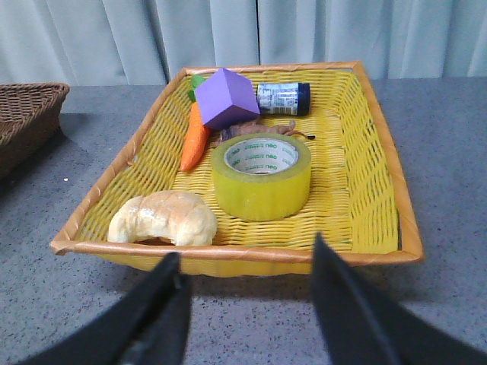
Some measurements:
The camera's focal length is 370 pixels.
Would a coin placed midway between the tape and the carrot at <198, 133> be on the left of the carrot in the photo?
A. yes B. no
B. no
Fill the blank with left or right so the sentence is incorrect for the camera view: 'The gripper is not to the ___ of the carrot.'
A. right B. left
A. right
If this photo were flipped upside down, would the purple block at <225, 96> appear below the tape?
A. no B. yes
B. yes
